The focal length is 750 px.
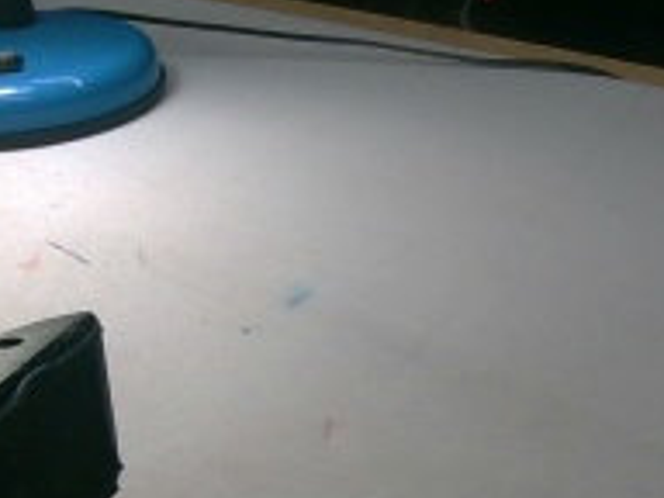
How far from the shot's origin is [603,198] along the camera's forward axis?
0.974 feet

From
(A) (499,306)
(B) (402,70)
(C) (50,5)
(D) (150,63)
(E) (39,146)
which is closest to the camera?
(A) (499,306)

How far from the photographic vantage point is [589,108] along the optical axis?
381mm

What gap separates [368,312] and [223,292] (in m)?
0.05

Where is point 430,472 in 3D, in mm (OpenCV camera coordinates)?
(24, 54, 178)

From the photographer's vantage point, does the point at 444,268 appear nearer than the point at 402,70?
Yes

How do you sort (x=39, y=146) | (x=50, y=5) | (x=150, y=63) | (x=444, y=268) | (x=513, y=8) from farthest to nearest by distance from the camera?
1. (x=513, y=8)
2. (x=50, y=5)
3. (x=150, y=63)
4. (x=39, y=146)
5. (x=444, y=268)

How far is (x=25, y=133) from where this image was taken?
0.35 metres

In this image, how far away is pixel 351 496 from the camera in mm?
173

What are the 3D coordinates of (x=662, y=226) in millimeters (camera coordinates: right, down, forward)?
(127, -9, 278)

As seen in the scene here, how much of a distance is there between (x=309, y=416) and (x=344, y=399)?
0.037 ft

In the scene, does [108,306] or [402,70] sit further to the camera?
[402,70]

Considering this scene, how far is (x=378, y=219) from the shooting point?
0.941 feet

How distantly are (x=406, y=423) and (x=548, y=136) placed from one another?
0.668 feet

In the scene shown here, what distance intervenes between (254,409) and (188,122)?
20.4 cm

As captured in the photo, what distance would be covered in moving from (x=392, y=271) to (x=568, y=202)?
0.09 meters

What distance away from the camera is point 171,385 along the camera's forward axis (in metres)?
0.21

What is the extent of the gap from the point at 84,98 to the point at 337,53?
16.0 cm

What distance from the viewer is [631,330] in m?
0.22

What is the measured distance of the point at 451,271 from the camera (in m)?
0.26

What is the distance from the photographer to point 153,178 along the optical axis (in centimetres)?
32.2

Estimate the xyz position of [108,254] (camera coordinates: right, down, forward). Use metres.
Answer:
(-0.076, 0.002, 0.271)

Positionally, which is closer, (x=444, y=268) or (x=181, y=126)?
(x=444, y=268)
